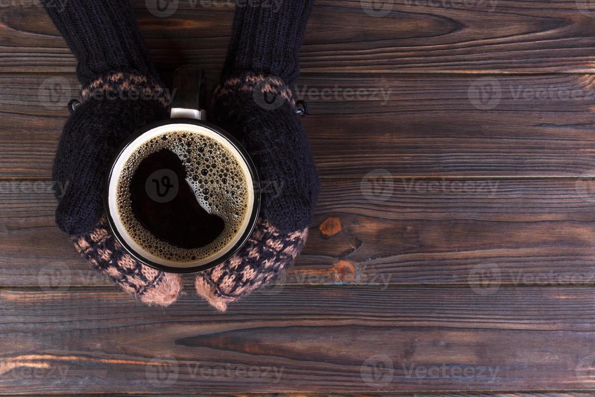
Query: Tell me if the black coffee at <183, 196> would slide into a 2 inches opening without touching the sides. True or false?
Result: false
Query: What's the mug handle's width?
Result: about 0.7 inches
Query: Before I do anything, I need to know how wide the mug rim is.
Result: about 3.9 inches
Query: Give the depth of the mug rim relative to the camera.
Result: about 13.3 inches
